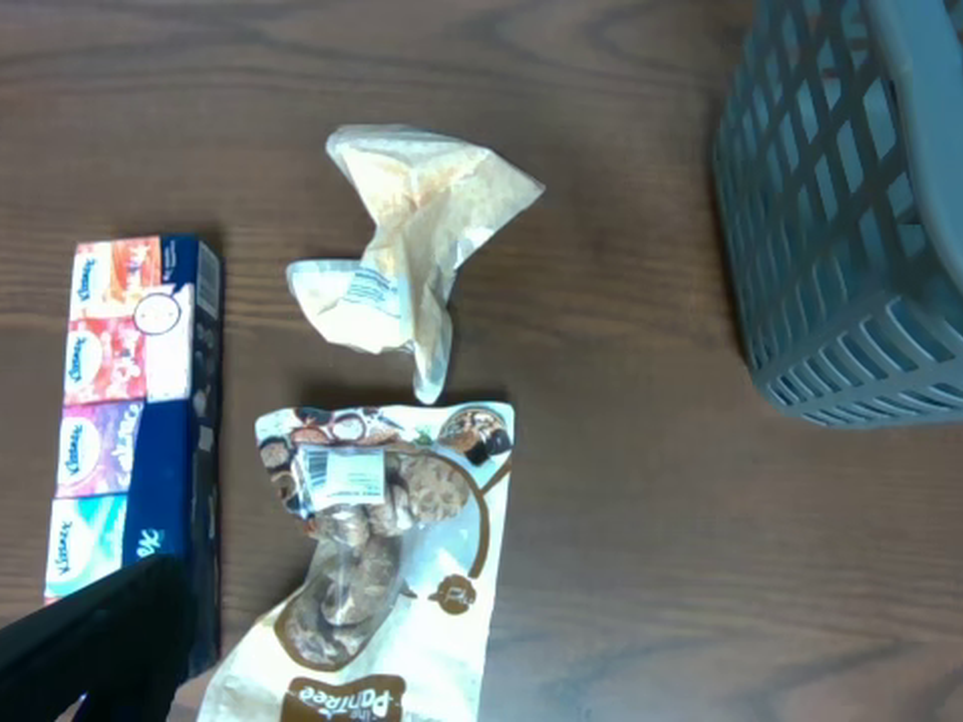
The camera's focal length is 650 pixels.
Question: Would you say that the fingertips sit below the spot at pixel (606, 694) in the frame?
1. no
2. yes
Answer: 1

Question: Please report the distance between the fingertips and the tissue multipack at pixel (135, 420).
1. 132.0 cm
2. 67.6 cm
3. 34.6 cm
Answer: 3

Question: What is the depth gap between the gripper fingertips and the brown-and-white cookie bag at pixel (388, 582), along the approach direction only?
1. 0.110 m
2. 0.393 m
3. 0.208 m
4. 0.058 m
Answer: 3

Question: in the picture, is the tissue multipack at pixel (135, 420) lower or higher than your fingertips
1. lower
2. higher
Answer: 2

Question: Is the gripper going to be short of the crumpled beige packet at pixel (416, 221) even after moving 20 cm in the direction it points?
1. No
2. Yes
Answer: 2

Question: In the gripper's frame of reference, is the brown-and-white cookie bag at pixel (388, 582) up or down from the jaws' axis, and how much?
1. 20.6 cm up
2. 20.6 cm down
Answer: 2

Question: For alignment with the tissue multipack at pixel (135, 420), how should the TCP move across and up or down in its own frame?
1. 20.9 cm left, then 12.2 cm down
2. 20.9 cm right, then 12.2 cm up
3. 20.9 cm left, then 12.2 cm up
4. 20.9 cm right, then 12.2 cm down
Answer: 1

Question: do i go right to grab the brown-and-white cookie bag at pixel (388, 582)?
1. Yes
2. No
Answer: 2

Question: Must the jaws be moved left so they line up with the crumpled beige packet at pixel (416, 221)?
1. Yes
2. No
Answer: 1

